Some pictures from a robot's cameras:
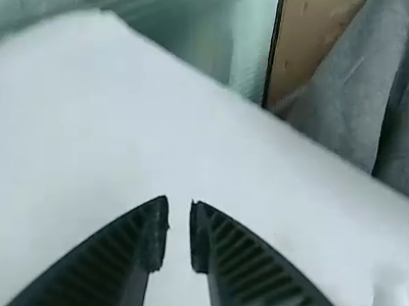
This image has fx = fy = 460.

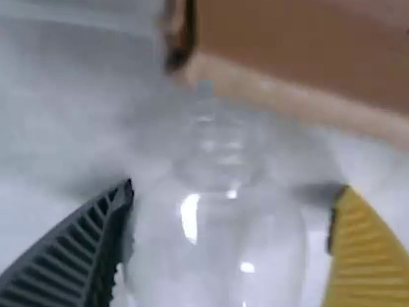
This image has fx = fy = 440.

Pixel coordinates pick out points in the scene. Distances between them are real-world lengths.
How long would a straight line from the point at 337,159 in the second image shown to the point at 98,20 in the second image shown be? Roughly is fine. Around 8 cm, point to point.
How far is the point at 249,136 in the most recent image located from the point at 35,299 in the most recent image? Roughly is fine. I'd say 7 cm.
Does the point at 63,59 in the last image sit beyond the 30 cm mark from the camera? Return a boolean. False
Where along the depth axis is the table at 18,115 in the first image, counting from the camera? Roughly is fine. Roughly 48 cm from the viewpoint.
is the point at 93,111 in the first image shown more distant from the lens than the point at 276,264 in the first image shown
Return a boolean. True
